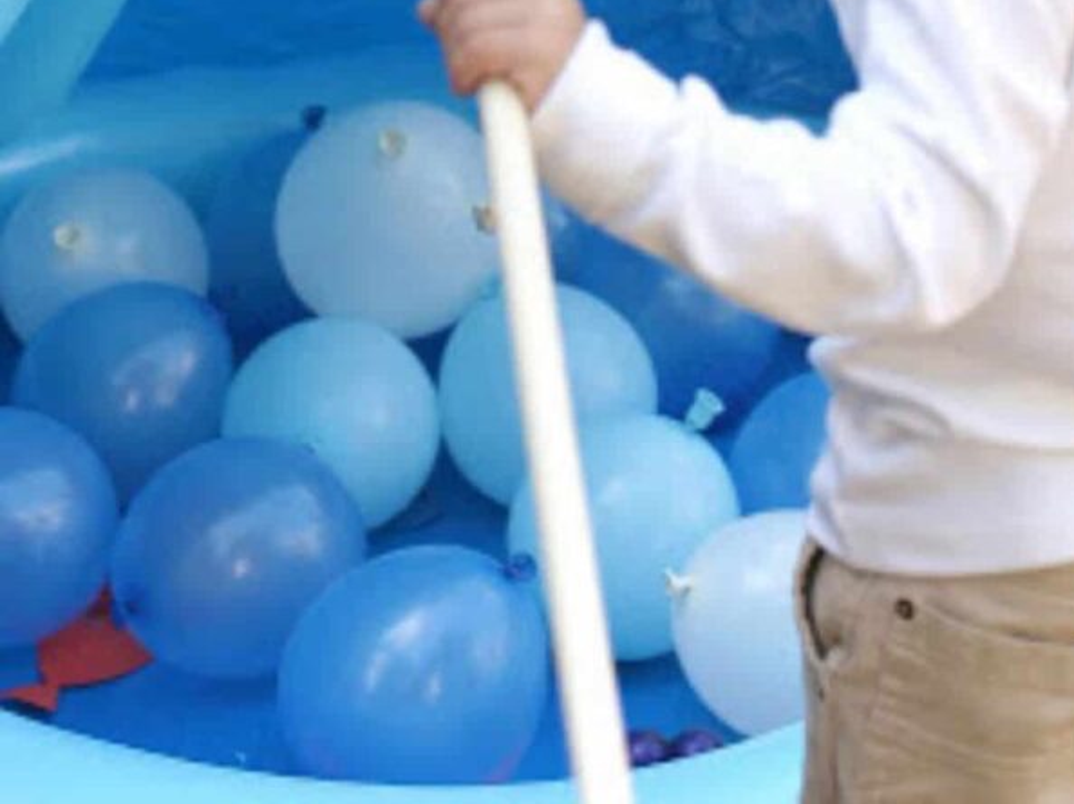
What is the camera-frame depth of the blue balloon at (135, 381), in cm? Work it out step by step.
Edge pixels: (206, 299), (73, 432)
Real span across the view ≈ 13.5 cm
Apparent span = √((206 - 73)² + (432 - 299)²) = 188 px
Focal length ≈ 4830 px
Distance from the camera = focal length × real span / apparent span = 4830 × 13.5 / 188 = 346.8 cm
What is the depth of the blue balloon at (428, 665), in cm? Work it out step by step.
Edge pixels: (279, 665), (549, 663)
Real span across the view ≈ 17.0 cm
Apparent span = √((549 - 279)² + (665 - 663)²) = 270 px
Distance from the camera = focal length × real span / apparent span = 4830 × 17.0 / 270 = 304.1 cm
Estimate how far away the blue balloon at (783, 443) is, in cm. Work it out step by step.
Edge pixels: (798, 373), (763, 512)
Real span across the view ≈ 10.5 cm
Apparent span = √((798 - 763)² + (512 - 373)²) = 143 px
Distance from the camera = focal length × real span / apparent span = 4830 × 10.5 / 143 = 354.7 cm
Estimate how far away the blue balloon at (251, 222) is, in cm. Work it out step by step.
Edge pixels: (309, 113), (239, 360)
Real span across the view ≈ 20.6 cm
Apparent span = √((309 - 239)² + (360 - 113)²) = 257 px
Distance from the camera = focal length × real span / apparent span = 4830 × 20.6 / 257 = 387.2 cm
